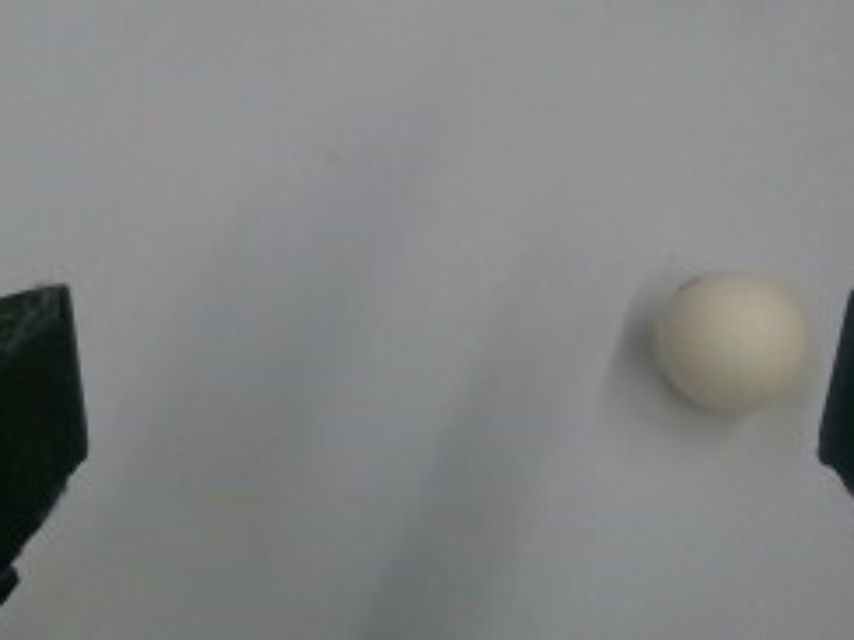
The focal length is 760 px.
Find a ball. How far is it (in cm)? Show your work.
Pixel: (733, 344)
Edge pixels: (729, 274), (729, 414)
Span in pixels = 414 − 274 = 140 px
Physical span ≈ 3.9 cm
Depth = focal length × physical span ÷ span in pixels = 760 × 3.9 ÷ 140 = 21.2 cm
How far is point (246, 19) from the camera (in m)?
0.335
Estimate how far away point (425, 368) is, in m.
0.251
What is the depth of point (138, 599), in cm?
23.1
